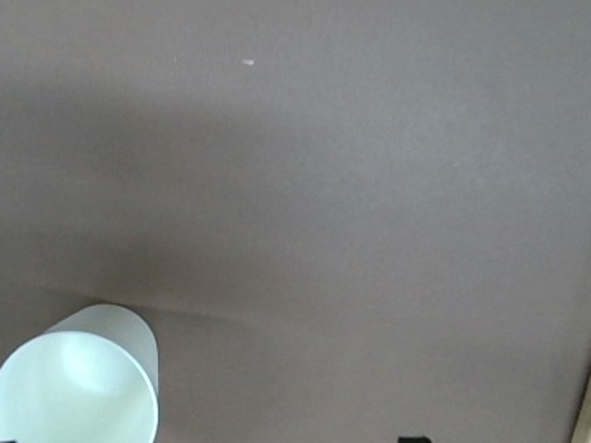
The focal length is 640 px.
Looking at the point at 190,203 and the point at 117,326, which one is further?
the point at 190,203

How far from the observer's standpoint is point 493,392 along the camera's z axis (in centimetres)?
37.1

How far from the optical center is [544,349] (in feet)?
1.211

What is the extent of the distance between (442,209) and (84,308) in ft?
0.664

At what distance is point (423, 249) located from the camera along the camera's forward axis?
357 mm

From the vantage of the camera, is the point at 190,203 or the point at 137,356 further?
the point at 190,203

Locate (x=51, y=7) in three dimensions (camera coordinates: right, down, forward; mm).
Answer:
(-129, -114, 328)

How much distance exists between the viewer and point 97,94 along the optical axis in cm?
33.6

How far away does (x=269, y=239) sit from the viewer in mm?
352

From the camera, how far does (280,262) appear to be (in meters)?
0.354

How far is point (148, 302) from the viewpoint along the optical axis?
353 mm

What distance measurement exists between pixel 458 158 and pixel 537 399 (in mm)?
146

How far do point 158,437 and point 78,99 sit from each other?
19.7cm

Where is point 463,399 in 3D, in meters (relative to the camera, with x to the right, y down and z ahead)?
(0.095, 0.101, 0.370)

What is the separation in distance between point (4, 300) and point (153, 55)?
16.1 centimetres

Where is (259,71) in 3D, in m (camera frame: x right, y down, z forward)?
(-0.020, -0.080, 0.339)

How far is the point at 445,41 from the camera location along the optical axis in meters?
0.342

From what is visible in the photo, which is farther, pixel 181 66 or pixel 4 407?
pixel 181 66

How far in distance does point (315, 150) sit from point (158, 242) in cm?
10.0

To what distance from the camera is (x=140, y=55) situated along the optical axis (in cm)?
33.4
